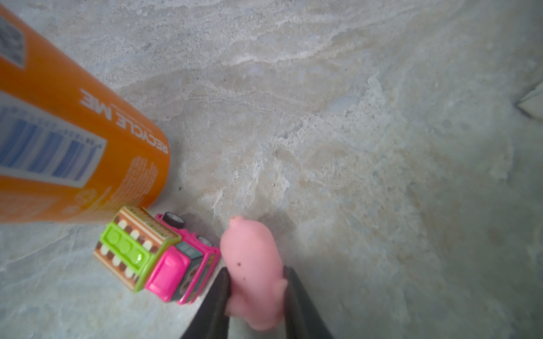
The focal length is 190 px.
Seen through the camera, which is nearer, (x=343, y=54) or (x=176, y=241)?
(x=176, y=241)

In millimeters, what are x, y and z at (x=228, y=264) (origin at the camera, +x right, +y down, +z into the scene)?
(-13, 41, 87)

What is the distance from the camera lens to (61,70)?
63 millimetres

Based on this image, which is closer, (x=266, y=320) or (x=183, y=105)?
(x=266, y=320)

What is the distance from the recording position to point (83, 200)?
7.6 cm

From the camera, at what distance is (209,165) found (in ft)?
0.41

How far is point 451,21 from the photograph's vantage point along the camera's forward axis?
0.13 m

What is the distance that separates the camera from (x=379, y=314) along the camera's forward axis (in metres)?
0.09

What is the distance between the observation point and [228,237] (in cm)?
9.2

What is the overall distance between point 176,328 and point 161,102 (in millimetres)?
138

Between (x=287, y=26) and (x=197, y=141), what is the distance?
107 mm

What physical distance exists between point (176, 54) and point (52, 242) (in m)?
0.15

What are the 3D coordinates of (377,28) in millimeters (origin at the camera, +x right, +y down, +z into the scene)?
(86, -93, 134)

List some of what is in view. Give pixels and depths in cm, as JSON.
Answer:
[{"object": "upright orange soda can", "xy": [73, 132], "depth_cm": 6.3}, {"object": "pink-and-green toy truck", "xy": [158, 258], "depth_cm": 8.5}, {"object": "grey marbled tabletop", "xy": [352, 147], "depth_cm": 11.6}]

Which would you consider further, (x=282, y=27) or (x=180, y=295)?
(x=282, y=27)

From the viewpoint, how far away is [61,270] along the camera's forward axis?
0.12 m

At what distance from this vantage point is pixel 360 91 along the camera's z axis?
0.409 feet

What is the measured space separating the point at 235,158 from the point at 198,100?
5.2 cm
